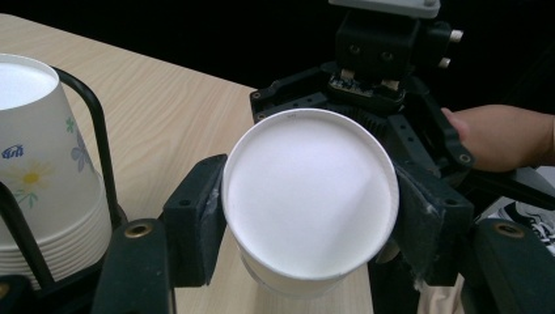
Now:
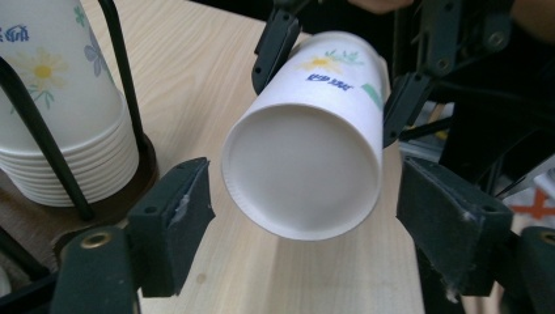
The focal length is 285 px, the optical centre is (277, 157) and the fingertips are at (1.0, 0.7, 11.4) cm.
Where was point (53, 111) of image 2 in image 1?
[34, 209]
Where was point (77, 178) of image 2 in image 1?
[49, 264]
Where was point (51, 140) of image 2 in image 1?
[29, 234]
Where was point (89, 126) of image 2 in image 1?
[67, 216]
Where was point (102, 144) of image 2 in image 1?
[78, 230]
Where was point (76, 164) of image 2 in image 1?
[50, 252]
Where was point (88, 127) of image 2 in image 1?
[66, 217]
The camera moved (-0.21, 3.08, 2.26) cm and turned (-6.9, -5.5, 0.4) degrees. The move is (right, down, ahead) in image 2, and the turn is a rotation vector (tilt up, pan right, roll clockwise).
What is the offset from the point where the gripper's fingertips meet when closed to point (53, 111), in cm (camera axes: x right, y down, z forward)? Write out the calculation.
Same point in image 1: (34, 209)
Lens distortion: small
Without the rotation = (34, 209) rotated by (6.9, 5.5, -0.4) degrees = (81, 173)
Disparity in y = 173 - 111 = 62 px
Pixels from centre = 173 - 157 = 16 px
Depth = (focal length · move down - pixels from centre · move ahead) / disparity = (285 · 3.08 - 16 · 2.26) / 62 = (877.8 - 36.16) / 62 = 841.64 / 62 = 13.6 cm
Right of the camera ≈ -10.9 cm
Down from the camera ≈ -2.2 cm
From the fingertips = (right, down, depth) - fingertips = (-10.9, -2.2, 13.6) - (1.0, 0.7, 11.4) = (-11.9, -2.9, 2.2) cm
Between the fingers? no
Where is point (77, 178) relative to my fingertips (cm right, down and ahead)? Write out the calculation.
Same point in image 1: (49, 264)
Lens distortion: small
Without the rotation = (49, 264) rotated by (6.9, 5.5, -0.4) degrees = (98, 222)
Disparity in y = 222 - 178 = 44 px
Pixels from centre = 222 - 157 = 65 px
Depth = (focal length · move down - pixels from centre · move ahead) / disparity = (285 · 3.08 - 65 · 2.26) / 44 = (877.8 - 146.9) / 44 = 730.9 / 44 = 16.6 cm
Right of the camera ≈ -11.8 cm
Down from the camera ≈ 1.3 cm
From the fingertips = (right, down, depth) - fingertips = (-11.8, 1.3, 16.6) - (1.0, 0.7, 11.4) = (-12.8, 0.6, 5.2) cm
Between the fingers? no
